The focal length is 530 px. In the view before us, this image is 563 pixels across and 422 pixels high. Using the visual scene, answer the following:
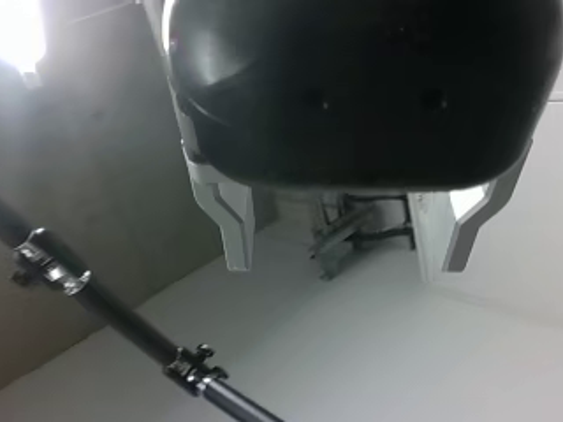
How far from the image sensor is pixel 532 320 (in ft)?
5.466

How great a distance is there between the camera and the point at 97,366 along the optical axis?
212.8 centimetres

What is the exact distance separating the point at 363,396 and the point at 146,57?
1.707m

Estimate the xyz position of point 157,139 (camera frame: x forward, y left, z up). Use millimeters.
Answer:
(2497, 569, 327)

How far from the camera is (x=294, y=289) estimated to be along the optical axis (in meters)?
2.233

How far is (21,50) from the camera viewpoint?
1317 mm

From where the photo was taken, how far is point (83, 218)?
2350 millimetres

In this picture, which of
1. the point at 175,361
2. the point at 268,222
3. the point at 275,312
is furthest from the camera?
the point at 268,222

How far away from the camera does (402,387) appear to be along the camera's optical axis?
156.0 centimetres

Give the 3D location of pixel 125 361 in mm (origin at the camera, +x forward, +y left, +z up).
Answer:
(2112, 608, -589)

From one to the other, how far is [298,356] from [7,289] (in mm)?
1170

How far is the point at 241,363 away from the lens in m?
1.880

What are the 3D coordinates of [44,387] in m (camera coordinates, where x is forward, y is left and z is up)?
(2.090, 0.908, -0.680)

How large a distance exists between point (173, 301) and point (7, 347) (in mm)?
665

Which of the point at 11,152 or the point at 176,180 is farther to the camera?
the point at 176,180

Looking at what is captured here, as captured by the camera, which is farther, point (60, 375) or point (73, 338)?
point (73, 338)

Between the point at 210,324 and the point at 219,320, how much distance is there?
38mm

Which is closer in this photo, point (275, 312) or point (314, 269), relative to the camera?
point (275, 312)

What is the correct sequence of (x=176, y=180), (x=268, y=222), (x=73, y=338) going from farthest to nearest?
(x=268, y=222)
(x=176, y=180)
(x=73, y=338)

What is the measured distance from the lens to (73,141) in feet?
7.465

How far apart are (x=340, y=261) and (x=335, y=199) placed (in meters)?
0.280

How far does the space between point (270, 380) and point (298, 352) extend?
0.486 feet

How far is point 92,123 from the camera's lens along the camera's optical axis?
2313 mm
